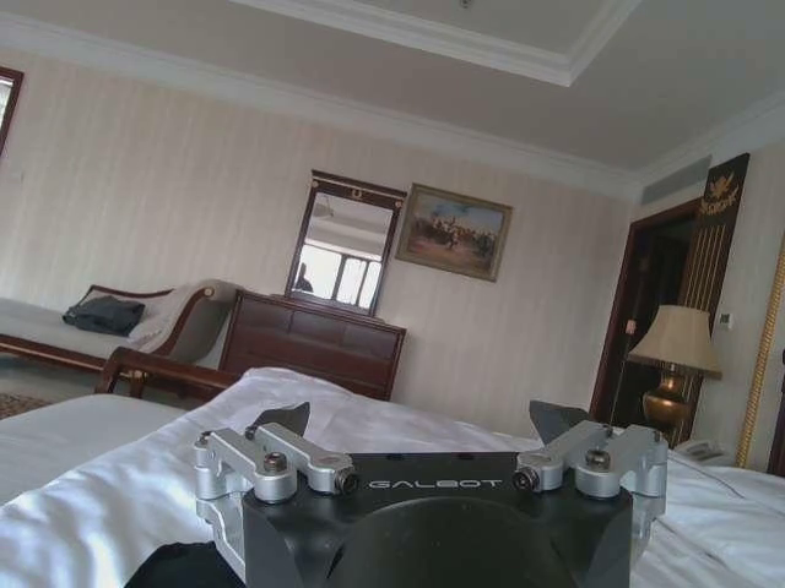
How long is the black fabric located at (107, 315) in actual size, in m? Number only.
0.43
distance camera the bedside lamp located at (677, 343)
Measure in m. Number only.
2.38
